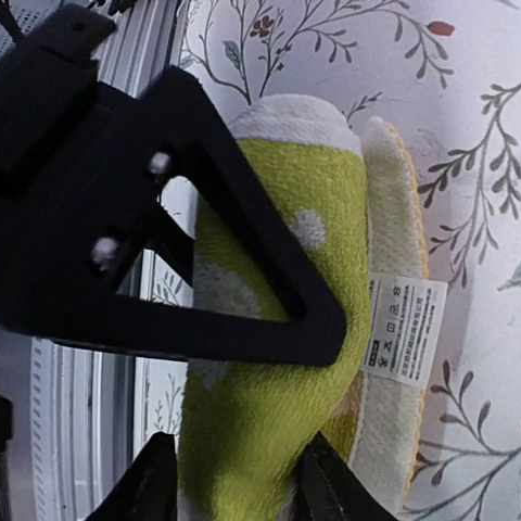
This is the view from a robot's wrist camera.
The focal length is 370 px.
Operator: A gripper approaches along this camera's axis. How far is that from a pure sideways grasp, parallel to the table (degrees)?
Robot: 53
